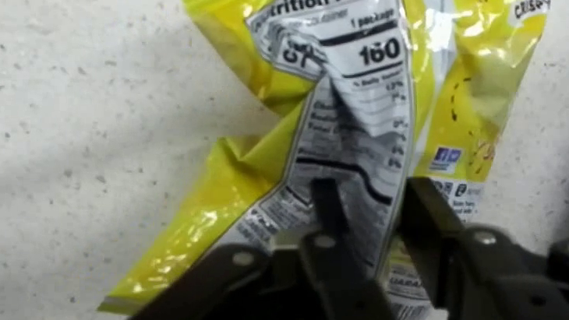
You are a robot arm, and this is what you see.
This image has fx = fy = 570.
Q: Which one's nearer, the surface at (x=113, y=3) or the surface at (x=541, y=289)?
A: The closer one is the surface at (x=541, y=289).
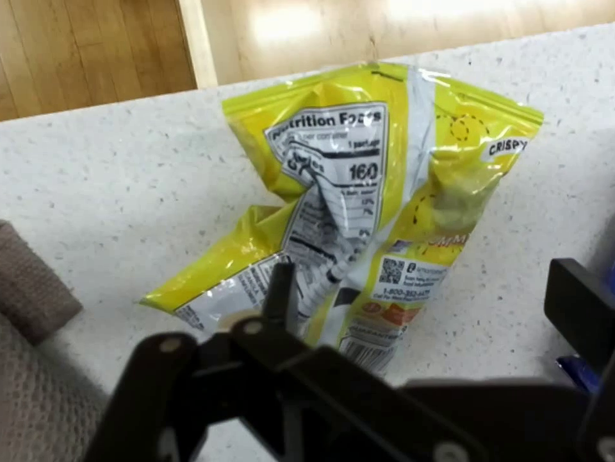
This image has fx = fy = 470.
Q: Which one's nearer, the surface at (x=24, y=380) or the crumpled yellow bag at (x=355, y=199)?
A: The closer one is the crumpled yellow bag at (x=355, y=199).
